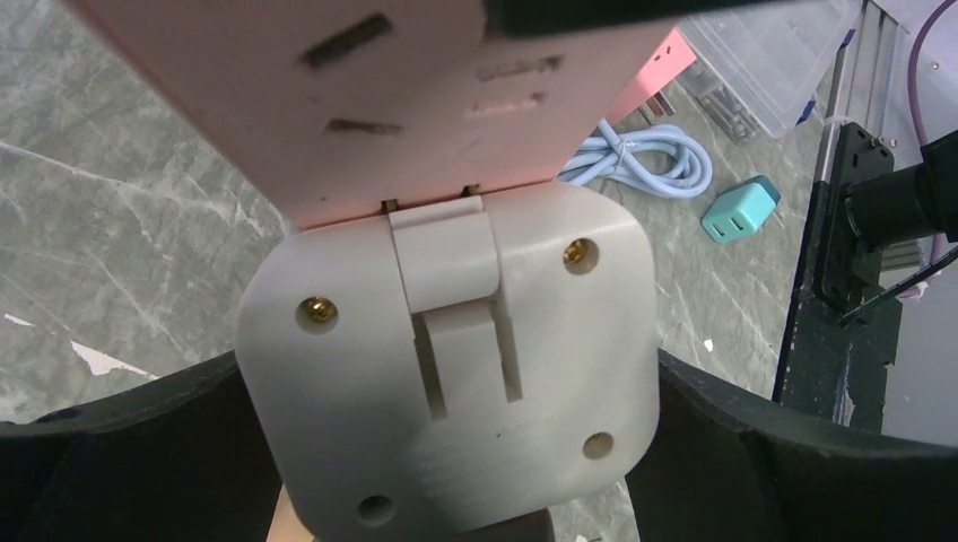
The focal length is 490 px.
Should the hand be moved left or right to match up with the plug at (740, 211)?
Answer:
I'm going with right.
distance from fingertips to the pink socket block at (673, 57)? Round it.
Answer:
roughly 29 cm
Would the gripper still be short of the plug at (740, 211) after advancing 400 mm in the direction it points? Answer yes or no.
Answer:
No.
